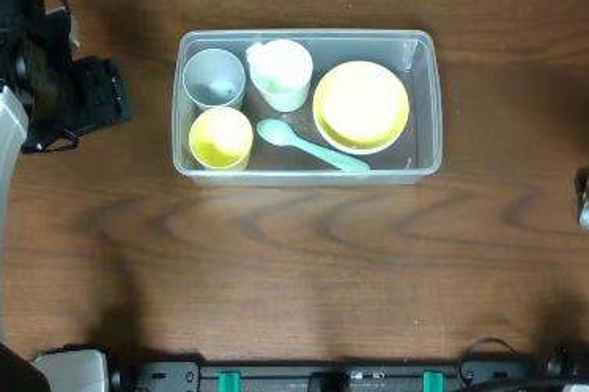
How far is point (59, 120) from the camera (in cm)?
65.5
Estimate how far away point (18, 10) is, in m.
0.59
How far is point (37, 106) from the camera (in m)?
0.60
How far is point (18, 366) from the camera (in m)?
0.43
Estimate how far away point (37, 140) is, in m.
0.69
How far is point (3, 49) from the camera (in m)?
0.51
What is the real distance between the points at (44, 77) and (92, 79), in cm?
12.2
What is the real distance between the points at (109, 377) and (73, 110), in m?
0.26
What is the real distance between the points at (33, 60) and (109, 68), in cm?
17.4
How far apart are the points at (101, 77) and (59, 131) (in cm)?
6.5
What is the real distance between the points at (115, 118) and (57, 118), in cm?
6.1
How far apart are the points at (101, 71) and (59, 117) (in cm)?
6.6
